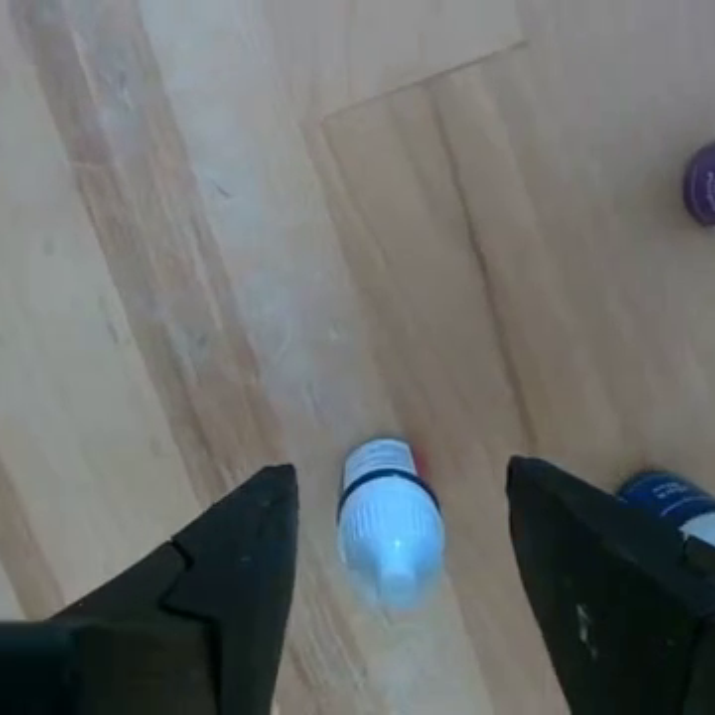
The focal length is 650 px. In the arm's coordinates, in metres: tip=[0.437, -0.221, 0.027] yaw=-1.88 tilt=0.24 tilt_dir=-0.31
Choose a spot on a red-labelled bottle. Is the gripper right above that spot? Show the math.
Red-labelled bottle: pixel (388, 521)
Where the gripper would land: (398, 478)
Gap right in the image ≈ -0.002 m
Gap up in the image ≈ -0.003 m
Image right, in the arm's axes = (cos(yaw), sin(yaw)) = (cos(-1.88), sin(-1.88)) = (-0.304, -0.953)
Image up, in the arm's axes = (-sin(yaw), cos(yaw)) = (0.953, -0.304)
Move = gap right · image right + gap up · image up = -0.002 · (-0.304, -0.953) + (-0.003) · (0.953, -0.304) = (-0.002, 0.003) m
New position = tip + move = (0.437, -0.221) + (-0.002, 0.003) = (0.435, -0.218) m
Length of the move = √((-0.002)² + 0.003²) = 0.004 m
Lined up (within 0.02 m)? 0.004 < 0.02, so yes
